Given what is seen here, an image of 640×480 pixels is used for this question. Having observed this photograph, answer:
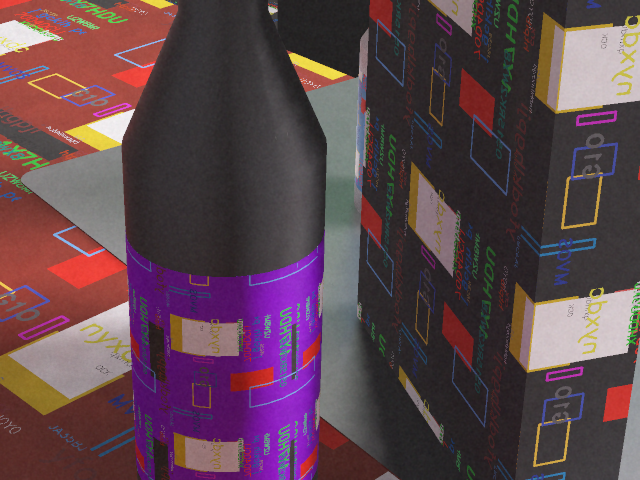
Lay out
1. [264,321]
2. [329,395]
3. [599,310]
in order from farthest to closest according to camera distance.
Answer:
[329,395] > [599,310] > [264,321]

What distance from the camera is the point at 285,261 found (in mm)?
536

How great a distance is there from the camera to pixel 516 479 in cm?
61.2

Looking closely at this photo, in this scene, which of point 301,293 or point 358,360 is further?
point 358,360

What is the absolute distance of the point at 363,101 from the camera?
2.810ft

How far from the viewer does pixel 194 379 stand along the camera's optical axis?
0.55 meters

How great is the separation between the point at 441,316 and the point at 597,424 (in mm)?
92

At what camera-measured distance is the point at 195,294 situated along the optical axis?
1.752 feet

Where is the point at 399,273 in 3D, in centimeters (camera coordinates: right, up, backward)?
(3.9, -1.6, -71.4)

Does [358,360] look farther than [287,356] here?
Yes

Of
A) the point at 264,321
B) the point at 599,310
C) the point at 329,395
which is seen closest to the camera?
the point at 264,321

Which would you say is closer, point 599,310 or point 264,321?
point 264,321

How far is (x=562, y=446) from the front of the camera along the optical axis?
0.61 meters

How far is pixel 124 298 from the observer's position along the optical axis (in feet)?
2.63

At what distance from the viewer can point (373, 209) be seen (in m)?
0.74

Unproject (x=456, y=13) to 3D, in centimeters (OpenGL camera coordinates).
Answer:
(5.6, 9.3, -60.4)

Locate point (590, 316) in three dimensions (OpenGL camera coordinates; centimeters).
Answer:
(10.7, -3.0, -58.3)

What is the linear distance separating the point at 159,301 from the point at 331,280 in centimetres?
28.5

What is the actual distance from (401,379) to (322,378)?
0.04 m

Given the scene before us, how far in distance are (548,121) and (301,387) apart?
14.0 centimetres

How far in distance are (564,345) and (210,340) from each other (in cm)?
14.4

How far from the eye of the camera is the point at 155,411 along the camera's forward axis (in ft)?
1.87

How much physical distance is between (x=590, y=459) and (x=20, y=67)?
1.999 ft
